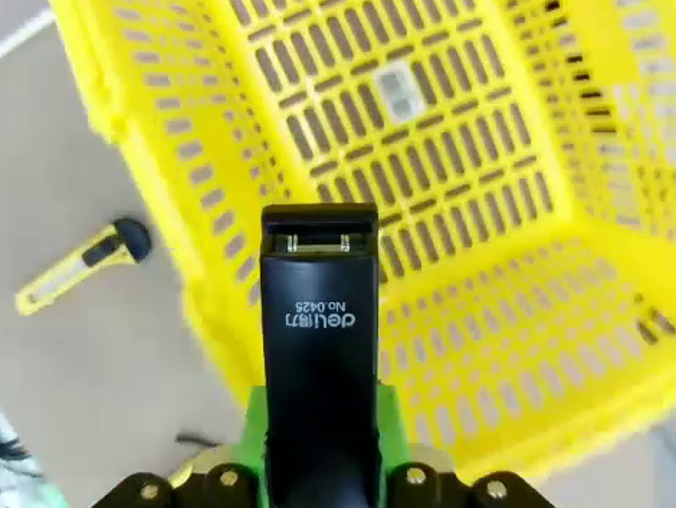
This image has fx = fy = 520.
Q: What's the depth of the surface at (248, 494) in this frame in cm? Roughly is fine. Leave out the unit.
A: 11
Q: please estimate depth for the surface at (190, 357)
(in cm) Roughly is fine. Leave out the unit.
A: 36
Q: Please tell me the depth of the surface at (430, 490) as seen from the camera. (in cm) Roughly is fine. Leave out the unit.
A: 11
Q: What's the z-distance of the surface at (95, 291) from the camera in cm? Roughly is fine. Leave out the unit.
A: 35
